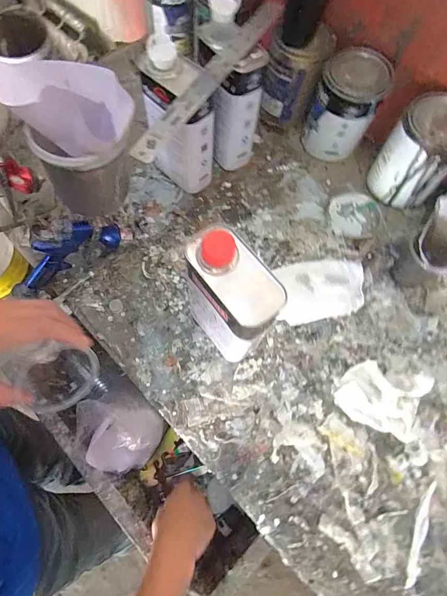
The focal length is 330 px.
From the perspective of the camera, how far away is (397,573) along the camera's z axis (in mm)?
411

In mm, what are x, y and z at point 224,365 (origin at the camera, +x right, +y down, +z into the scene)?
(-2, 99, 476)

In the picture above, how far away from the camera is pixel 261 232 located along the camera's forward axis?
1.884 feet

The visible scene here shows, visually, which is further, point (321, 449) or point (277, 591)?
point (277, 591)

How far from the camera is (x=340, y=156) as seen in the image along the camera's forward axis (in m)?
0.64

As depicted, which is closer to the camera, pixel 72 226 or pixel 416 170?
pixel 72 226

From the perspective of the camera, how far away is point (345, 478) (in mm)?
440

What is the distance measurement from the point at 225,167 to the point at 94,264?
298mm

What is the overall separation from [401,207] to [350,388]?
0.34 metres

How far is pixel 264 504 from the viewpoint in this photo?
425 mm

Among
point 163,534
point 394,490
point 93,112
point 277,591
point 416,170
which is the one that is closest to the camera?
point 93,112

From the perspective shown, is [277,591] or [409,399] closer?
[409,399]

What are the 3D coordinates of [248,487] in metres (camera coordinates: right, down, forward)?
(0.031, 0.253, 0.430)

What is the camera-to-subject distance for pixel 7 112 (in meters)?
0.36

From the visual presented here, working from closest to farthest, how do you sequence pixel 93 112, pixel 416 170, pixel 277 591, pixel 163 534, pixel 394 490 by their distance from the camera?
pixel 93 112 → pixel 163 534 → pixel 394 490 → pixel 416 170 → pixel 277 591

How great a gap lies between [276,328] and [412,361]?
0.637ft

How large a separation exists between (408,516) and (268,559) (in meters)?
0.84

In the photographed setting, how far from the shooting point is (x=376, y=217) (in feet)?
1.96

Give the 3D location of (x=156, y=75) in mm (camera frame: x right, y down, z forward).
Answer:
(-94, -299, 447)

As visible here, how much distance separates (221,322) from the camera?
19.45 inches

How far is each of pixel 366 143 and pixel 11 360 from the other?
0.68 metres

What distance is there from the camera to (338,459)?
1.465ft

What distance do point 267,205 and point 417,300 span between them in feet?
0.94
